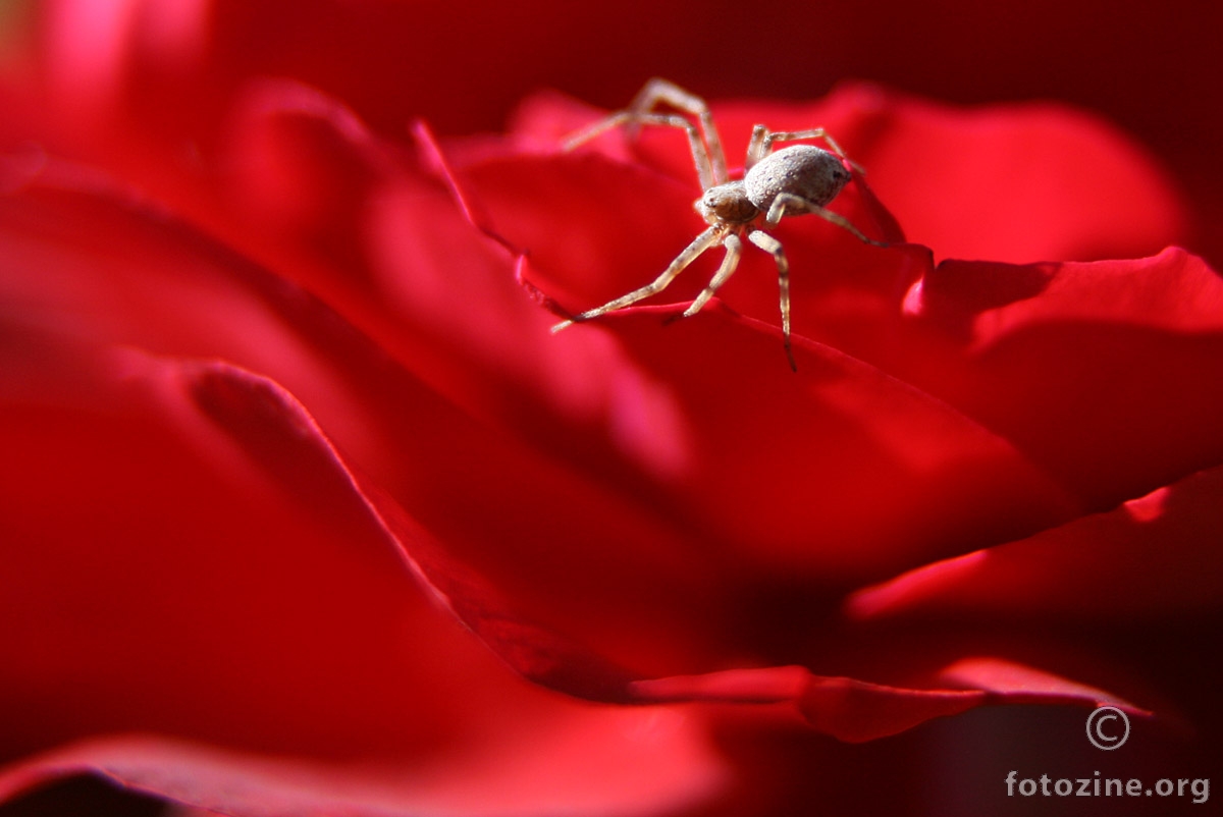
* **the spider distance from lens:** 3.0 inches.
